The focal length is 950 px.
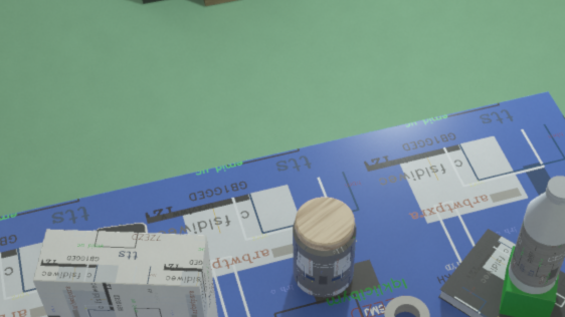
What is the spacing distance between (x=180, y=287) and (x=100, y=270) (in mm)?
86

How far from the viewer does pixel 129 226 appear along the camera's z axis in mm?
1272

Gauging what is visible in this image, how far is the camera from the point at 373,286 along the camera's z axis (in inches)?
47.81

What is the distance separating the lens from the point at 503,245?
1.23 metres

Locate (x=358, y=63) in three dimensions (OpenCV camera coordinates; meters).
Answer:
(0.200, -0.250, 2.505)

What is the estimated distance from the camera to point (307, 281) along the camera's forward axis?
118.2 cm

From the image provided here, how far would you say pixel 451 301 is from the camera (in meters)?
1.19

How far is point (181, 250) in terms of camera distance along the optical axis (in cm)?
100.8

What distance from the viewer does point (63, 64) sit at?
2519mm

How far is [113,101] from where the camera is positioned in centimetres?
243.2

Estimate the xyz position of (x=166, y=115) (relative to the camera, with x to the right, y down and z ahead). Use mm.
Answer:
(-289, -107, 2399)
